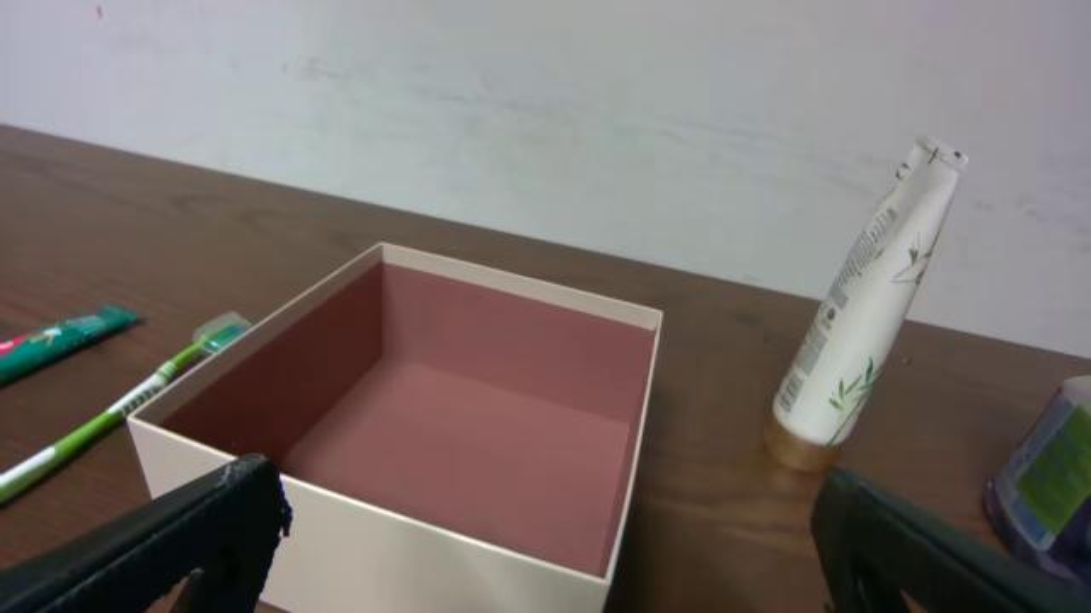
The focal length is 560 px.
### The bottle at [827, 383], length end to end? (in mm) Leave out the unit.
206

